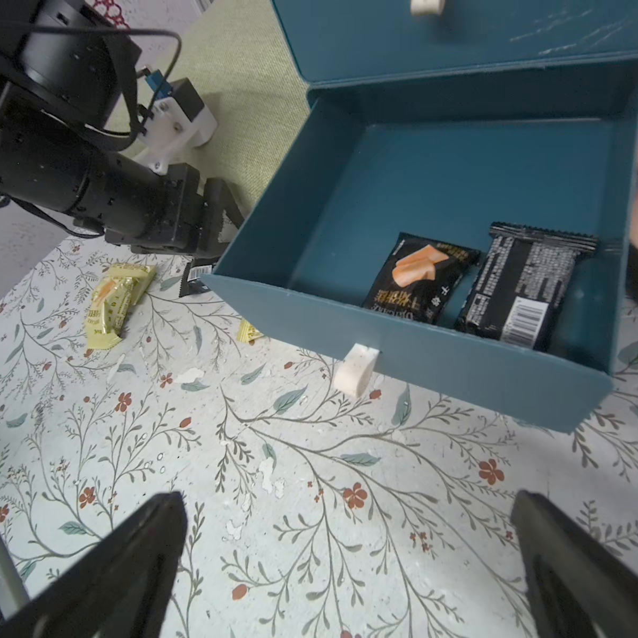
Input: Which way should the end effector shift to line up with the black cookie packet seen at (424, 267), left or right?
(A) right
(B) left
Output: (A)
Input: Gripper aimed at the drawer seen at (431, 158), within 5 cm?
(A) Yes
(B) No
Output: (B)
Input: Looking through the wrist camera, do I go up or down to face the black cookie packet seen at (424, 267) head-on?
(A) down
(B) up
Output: (B)
